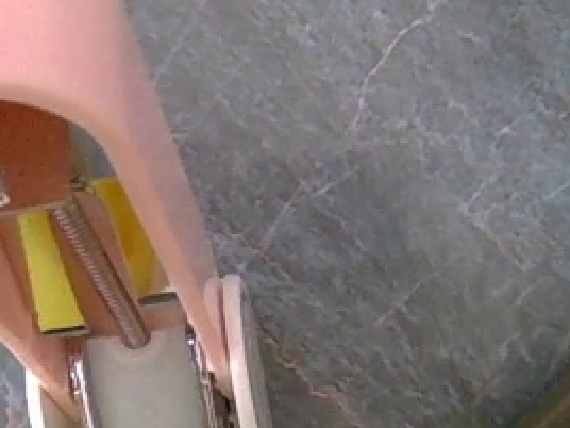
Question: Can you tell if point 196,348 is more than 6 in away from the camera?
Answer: no

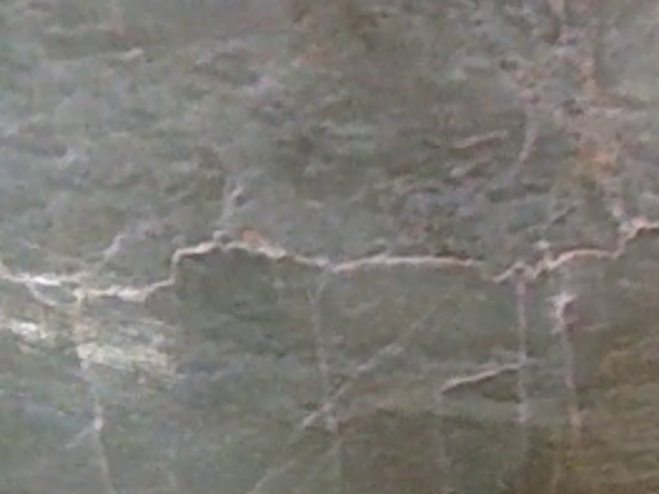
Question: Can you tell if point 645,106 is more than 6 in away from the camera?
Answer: no

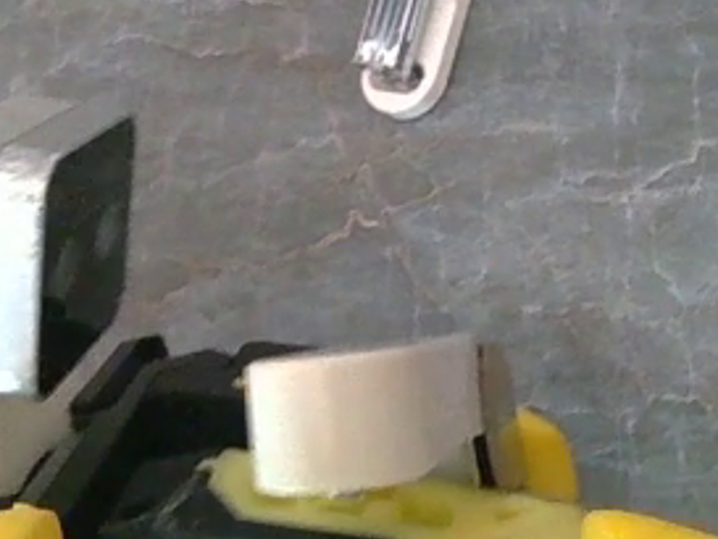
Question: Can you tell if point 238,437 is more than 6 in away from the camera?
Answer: yes

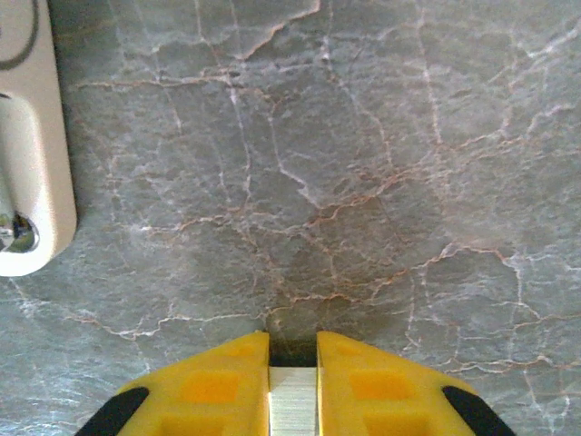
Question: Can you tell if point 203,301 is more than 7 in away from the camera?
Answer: no

